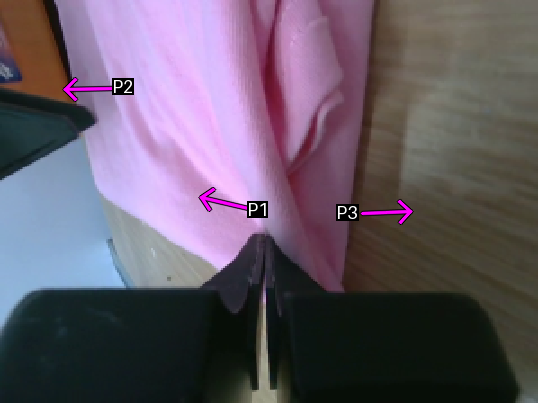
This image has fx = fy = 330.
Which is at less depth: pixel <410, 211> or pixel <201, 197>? Pixel <410, 211>.
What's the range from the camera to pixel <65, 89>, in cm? 40.0 centimetres.
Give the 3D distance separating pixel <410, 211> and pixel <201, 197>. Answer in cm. 11.2 centimetres.
